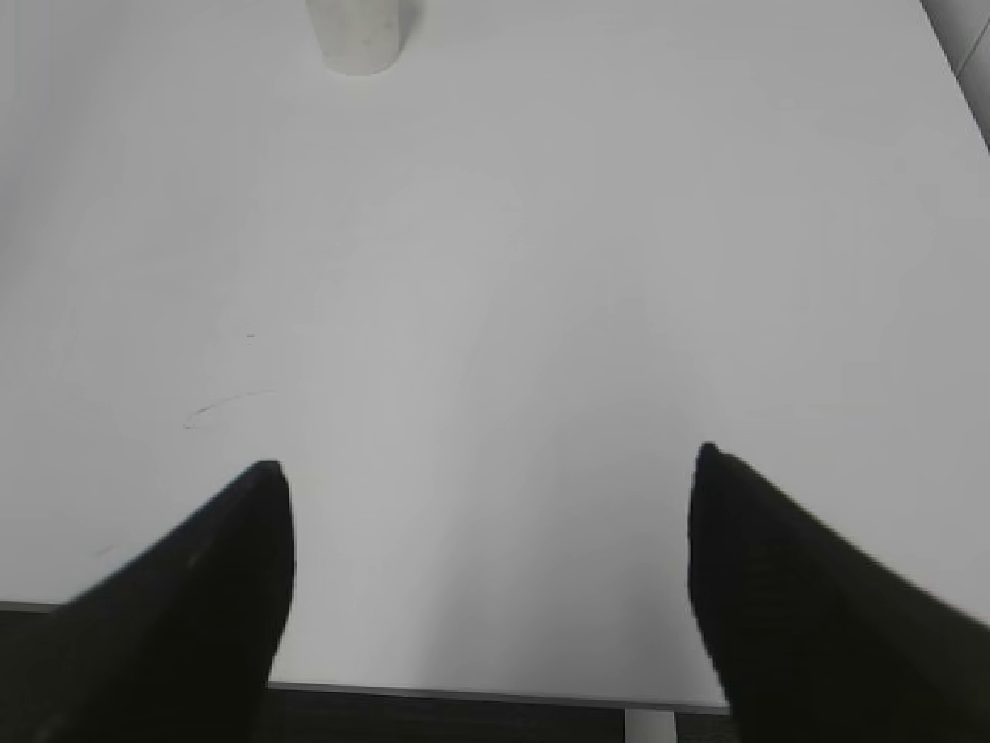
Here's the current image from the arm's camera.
Input: What two moves in the plane perpendicular to the gripper's axis would put the TCP in line with the paper cup at (358, 34)?
Output: Shift it 77 mm left and 51 mm up.
